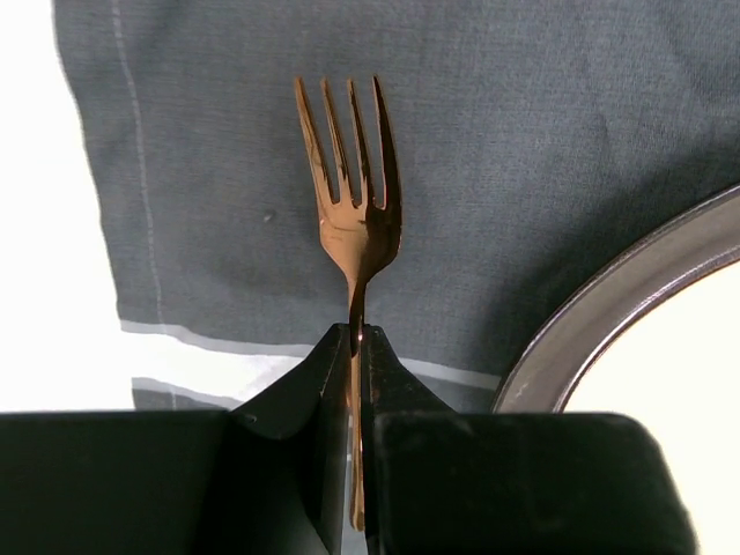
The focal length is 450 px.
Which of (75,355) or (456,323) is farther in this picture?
(75,355)

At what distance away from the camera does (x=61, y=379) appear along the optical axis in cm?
21.3

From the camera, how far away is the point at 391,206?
0.13m

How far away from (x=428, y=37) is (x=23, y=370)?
0.23 m

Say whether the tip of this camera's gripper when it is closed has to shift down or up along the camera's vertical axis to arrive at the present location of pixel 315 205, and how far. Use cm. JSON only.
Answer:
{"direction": "up", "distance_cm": 4.2}

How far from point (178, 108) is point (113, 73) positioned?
2.3 cm

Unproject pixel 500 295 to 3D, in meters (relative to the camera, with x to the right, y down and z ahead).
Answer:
(0.042, 0.004, 0.150)

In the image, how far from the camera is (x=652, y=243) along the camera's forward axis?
11.2 cm

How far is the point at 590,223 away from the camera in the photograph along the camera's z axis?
5.28 inches

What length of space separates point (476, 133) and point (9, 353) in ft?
0.76

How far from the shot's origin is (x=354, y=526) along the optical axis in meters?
0.20

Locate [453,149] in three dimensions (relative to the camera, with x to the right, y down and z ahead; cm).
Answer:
(2.3, -3.9, 13.1)

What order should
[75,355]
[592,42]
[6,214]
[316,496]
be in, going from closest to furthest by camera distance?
[316,496] < [592,42] < [6,214] < [75,355]

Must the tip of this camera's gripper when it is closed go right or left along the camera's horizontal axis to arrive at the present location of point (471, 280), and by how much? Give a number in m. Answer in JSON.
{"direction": "right", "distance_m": 0.038}

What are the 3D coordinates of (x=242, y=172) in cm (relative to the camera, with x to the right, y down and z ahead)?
(-4.3, -3.6, 14.6)

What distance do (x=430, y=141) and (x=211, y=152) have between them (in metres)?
0.07

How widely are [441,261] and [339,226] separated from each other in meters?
0.04

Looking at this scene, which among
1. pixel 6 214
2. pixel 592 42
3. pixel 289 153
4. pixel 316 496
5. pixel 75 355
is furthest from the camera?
pixel 75 355

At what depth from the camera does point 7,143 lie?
163mm

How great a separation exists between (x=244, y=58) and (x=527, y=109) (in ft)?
0.27

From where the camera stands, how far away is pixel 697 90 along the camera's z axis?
0.375 feet

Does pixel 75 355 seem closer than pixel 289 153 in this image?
No

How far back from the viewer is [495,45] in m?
0.12

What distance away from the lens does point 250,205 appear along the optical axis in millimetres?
151

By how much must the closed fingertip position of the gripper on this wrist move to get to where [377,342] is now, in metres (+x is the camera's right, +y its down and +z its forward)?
(0.007, 0.000, -0.027)

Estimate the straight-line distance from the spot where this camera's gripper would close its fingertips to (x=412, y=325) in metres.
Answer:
0.02

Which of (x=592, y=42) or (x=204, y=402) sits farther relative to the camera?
(x=204, y=402)
